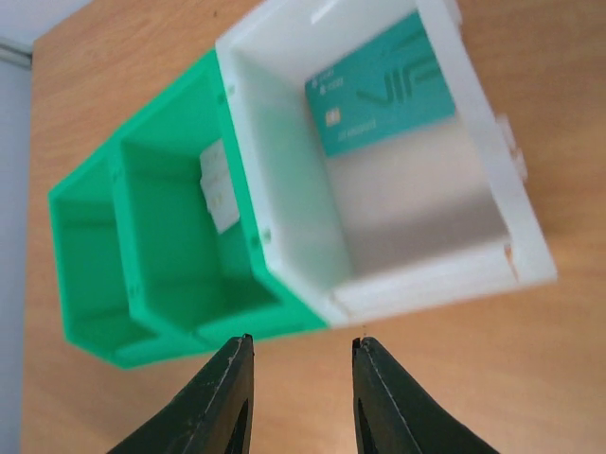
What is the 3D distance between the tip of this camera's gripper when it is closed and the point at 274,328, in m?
0.154

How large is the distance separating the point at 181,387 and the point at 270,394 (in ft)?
0.361

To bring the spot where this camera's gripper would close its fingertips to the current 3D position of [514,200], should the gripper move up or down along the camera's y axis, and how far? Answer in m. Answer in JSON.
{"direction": "up", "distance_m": 0.043}

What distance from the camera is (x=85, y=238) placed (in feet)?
1.163

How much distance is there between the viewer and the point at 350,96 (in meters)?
0.244

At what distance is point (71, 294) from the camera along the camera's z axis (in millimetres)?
328

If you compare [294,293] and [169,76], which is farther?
[169,76]

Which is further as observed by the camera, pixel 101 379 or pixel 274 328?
pixel 101 379

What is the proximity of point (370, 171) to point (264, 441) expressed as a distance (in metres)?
0.224

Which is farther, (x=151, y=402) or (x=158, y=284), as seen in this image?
(x=151, y=402)

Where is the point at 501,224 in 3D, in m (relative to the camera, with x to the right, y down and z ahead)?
(0.109, 0.000, 0.201)

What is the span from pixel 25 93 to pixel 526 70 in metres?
0.743

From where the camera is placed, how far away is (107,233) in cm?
37.4

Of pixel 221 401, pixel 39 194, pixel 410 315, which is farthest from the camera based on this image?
pixel 39 194

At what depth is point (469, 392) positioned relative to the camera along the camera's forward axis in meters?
0.209

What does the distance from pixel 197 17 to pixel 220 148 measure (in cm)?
14.4

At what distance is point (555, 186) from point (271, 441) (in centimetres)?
26.3

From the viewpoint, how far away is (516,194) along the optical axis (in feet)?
0.446

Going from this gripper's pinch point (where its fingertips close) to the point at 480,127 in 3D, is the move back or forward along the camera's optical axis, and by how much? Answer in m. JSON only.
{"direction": "forward", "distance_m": 0.043}

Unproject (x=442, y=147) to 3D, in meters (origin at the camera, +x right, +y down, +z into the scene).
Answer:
(0.084, -0.046, 0.219)

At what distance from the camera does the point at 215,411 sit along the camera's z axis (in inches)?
2.47

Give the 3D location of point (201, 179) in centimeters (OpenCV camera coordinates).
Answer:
(-8.7, -3.9, 32.5)

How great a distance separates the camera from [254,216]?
7.87 inches

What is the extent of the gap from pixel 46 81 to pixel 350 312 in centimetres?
58.4

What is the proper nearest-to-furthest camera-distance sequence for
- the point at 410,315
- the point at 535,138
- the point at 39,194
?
1. the point at 535,138
2. the point at 410,315
3. the point at 39,194

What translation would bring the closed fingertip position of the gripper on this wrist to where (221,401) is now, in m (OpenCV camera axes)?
(-0.015, -0.002, -0.029)

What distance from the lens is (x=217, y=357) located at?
8.0cm
